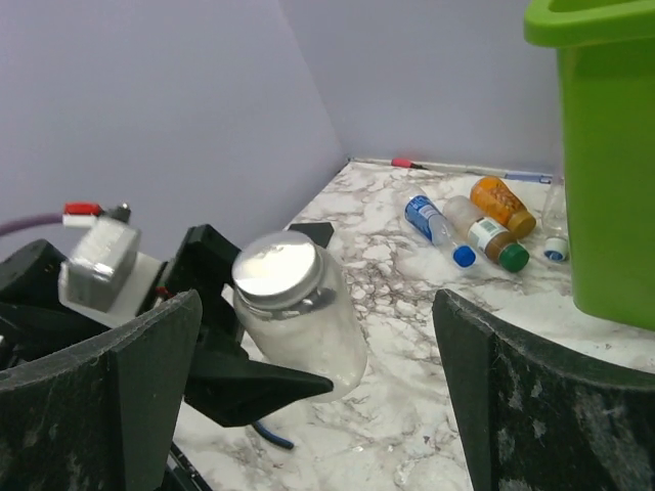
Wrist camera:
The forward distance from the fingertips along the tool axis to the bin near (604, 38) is 20.8 cm.
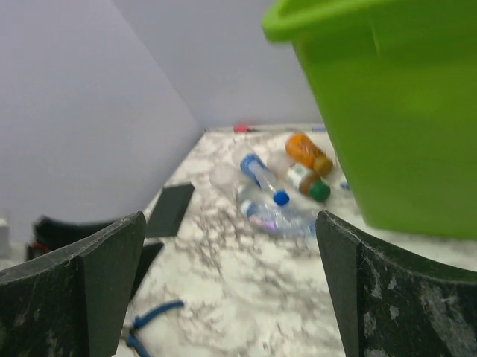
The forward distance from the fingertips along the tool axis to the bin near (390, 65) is 17.0 cm.
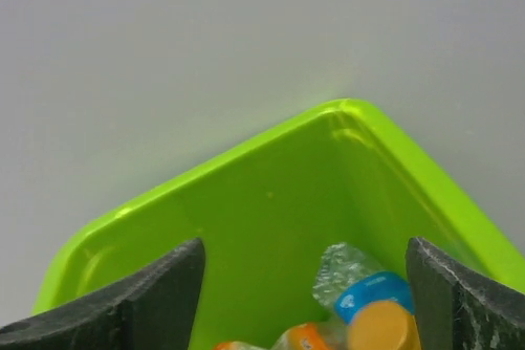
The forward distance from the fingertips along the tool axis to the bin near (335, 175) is 17.8 cm.
